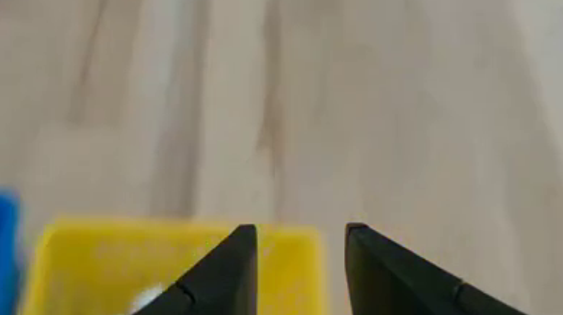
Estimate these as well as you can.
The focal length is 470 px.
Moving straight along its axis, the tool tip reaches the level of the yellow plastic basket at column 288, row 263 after 8.1 centimeters.
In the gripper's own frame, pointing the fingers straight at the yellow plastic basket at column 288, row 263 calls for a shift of 0.4 centimeters to the right and 5.7 centimeters down.
